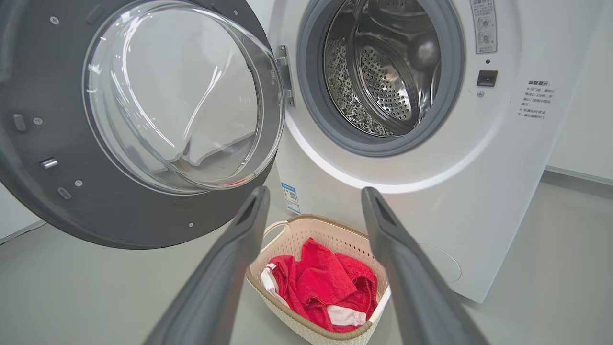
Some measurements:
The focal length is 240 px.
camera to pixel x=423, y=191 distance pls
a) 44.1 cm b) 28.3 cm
a
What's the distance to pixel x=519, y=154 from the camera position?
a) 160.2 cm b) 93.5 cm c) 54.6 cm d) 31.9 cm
d
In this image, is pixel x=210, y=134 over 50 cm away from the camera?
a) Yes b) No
b
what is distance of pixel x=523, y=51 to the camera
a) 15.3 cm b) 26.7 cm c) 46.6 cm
b
